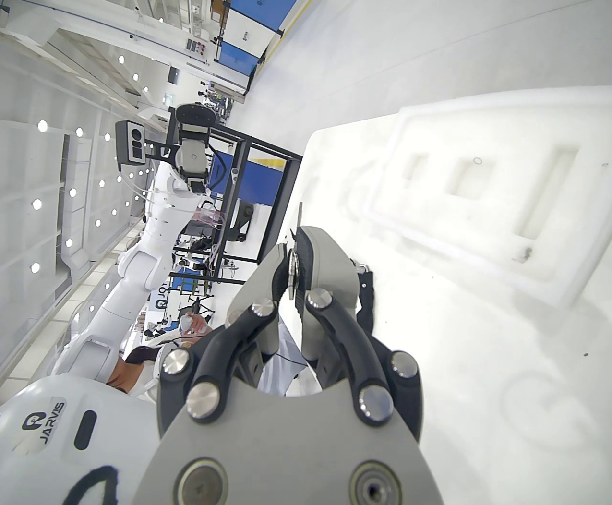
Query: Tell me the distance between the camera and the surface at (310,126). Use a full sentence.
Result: The camera sees the surface at (310,126) at a depth of 2124 mm.
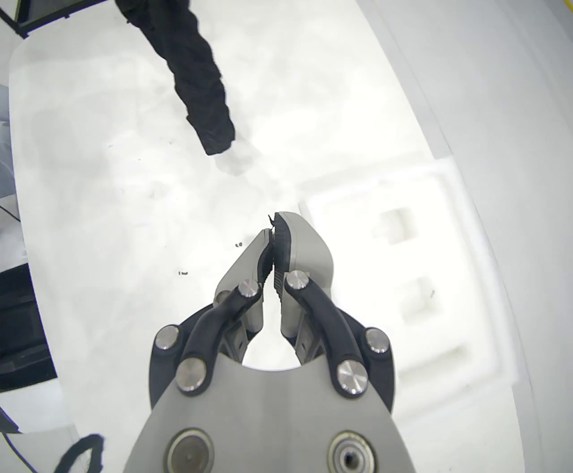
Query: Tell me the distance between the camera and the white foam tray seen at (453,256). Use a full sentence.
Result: The camera sees the white foam tray seen at (453,256) at a depth of 265 mm.
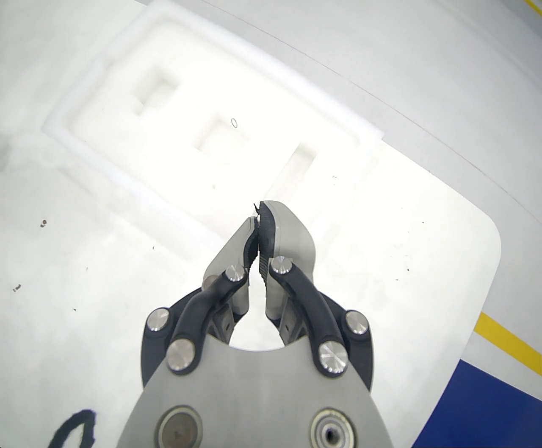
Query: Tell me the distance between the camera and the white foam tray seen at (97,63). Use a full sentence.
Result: The camera sees the white foam tray seen at (97,63) at a depth of 210 mm.
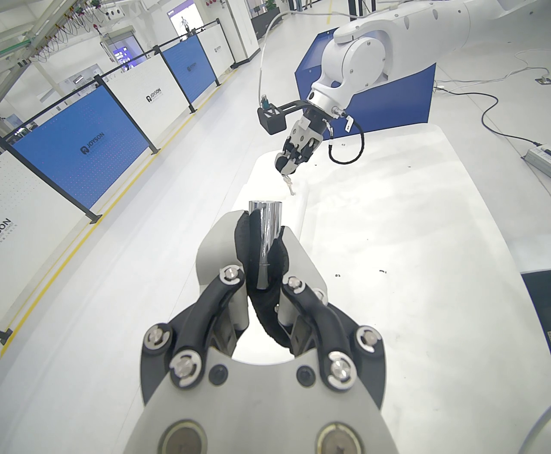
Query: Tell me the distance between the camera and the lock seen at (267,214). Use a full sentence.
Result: The camera sees the lock seen at (267,214) at a depth of 121 mm.
